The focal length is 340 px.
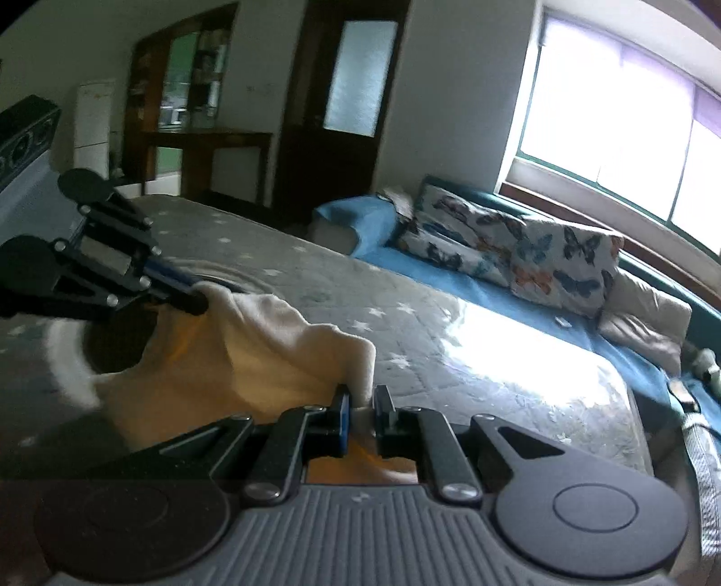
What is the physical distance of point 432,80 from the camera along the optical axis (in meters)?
1.644

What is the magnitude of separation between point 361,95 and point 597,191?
76.58 inches

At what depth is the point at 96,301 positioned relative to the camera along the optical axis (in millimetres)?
144

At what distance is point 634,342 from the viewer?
3.939 feet

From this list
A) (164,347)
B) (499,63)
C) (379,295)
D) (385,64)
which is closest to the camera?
(164,347)

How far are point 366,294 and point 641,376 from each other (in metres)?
1.336

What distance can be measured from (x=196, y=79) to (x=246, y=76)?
3.134ft

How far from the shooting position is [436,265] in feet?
5.163

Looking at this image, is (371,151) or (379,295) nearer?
(379,295)

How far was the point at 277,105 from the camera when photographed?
2183 mm

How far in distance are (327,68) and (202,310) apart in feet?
9.027

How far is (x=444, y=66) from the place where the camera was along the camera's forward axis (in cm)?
157.2

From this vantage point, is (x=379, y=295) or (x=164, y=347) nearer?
(x=164, y=347)

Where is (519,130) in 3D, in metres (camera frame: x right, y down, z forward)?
(1.142, -1.315, 1.964)

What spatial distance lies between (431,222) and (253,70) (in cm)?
204.7

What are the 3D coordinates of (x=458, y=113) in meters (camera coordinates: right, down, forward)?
(0.578, -1.181, 1.672)

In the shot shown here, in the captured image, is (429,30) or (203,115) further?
(203,115)

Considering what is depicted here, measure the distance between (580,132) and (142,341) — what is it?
2815 mm

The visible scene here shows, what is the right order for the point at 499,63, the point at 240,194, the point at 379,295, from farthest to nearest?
the point at 240,194
the point at 499,63
the point at 379,295

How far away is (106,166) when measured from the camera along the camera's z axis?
9.941 feet

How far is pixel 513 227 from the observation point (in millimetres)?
1567

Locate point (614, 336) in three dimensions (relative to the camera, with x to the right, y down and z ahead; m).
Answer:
(1.220, 0.117, 1.266)

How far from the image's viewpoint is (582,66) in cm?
158.5
